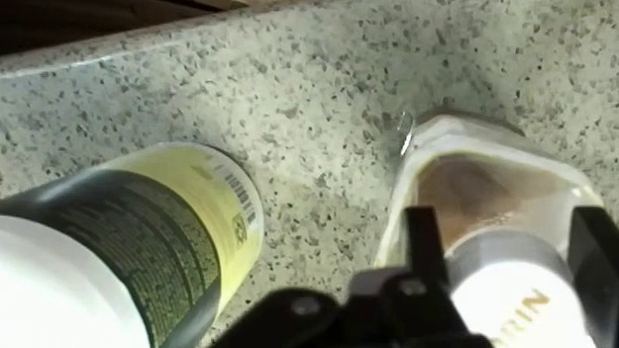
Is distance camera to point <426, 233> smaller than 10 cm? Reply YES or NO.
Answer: NO.
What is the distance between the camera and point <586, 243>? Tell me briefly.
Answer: Estimated at 15.8 cm.
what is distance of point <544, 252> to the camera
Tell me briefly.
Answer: 15.1 cm or so.
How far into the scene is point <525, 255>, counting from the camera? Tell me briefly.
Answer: I'd estimate 14.7 cm.
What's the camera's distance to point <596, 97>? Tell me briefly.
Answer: I'd estimate 35.6 cm.
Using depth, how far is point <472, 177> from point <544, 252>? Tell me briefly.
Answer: 4.9 cm or so.
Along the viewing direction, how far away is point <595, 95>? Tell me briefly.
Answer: 35.6 cm.
